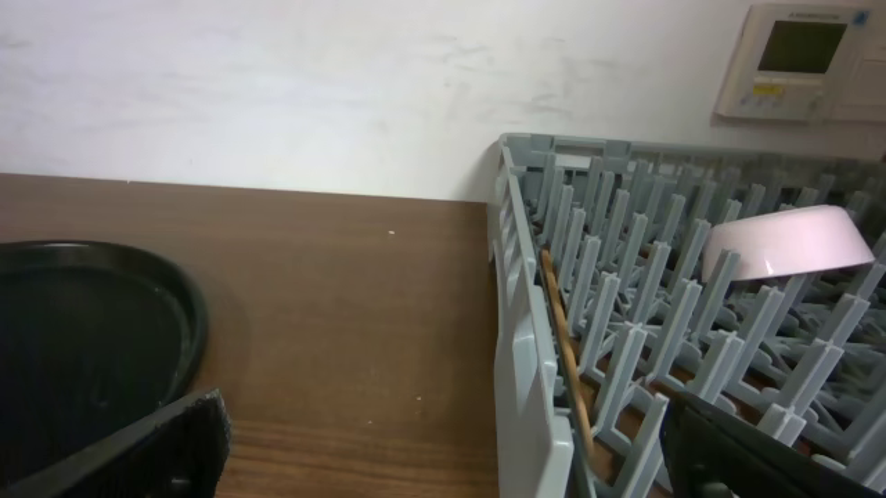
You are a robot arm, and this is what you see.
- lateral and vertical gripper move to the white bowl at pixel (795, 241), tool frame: right by 264 millimeters, down by 62 millimeters
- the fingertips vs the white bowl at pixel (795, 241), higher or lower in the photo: lower
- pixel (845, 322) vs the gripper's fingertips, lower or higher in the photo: higher
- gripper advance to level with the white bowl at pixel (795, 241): 234 millimeters
